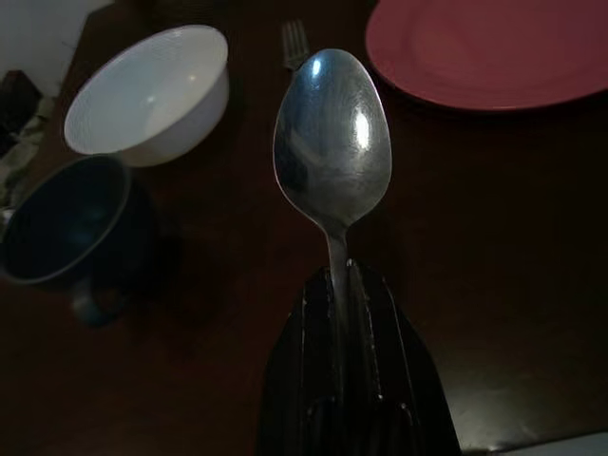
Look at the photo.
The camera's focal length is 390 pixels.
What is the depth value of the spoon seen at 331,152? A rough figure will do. 120 mm
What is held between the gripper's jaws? A metal spoon
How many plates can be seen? There is one plate.
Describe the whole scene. A black gripper holds a shiny metal spoon above a dark table in dim light. A white bowl and a dark mug with a handle are on the left, and part of a red plate is at the upper right. A fork lies on the table behind the spoon.
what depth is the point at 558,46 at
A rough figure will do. 242 mm
